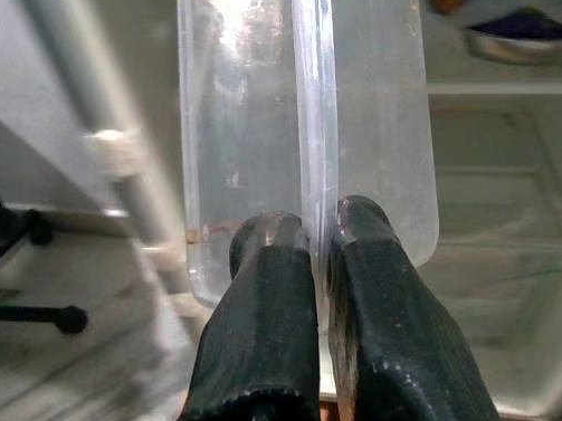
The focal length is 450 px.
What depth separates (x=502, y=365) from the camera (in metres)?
0.61

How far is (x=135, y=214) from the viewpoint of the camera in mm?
374

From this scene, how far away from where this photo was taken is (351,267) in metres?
0.07

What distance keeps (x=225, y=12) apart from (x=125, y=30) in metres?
0.17

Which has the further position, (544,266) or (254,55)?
(544,266)

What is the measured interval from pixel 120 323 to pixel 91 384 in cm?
12.9

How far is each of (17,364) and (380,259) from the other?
1.06 meters

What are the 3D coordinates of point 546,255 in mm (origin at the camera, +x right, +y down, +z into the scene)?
(287, 48, 491)

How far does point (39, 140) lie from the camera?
0.95 m

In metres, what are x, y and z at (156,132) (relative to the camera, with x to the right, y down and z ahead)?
(-0.093, -0.059, 0.340)

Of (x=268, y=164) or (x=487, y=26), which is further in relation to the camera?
(x=487, y=26)

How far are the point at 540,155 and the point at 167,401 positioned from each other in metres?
0.74

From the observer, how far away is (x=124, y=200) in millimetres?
362

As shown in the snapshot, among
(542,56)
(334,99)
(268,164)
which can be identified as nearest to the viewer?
(334,99)

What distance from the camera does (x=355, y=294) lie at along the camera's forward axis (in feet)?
0.21

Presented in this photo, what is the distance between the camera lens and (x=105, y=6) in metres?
0.27

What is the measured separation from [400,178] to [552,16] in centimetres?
33.2

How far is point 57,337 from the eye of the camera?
3.144 ft

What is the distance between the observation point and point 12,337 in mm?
968

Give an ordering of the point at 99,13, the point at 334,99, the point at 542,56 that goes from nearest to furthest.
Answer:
the point at 334,99, the point at 99,13, the point at 542,56

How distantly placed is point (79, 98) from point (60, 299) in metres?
0.85

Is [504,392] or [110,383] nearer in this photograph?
[504,392]

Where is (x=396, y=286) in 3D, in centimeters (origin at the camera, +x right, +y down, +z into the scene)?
(1.6, 1.1, 6.5)
